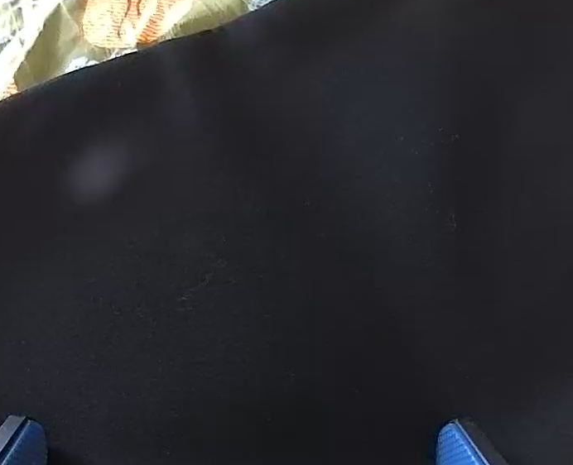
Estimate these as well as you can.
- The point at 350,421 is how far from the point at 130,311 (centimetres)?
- ~5.5 centimetres.
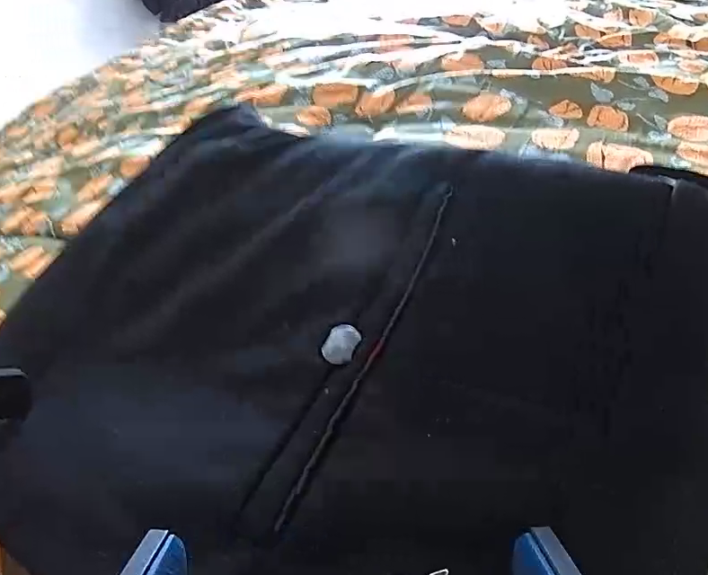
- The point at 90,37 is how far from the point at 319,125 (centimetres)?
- ~223.9 centimetres.
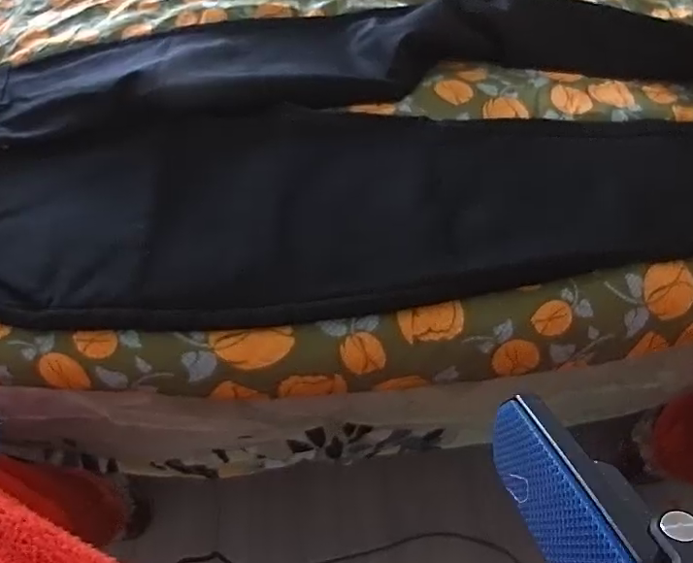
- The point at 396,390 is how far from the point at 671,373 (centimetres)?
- ~28.7 centimetres.
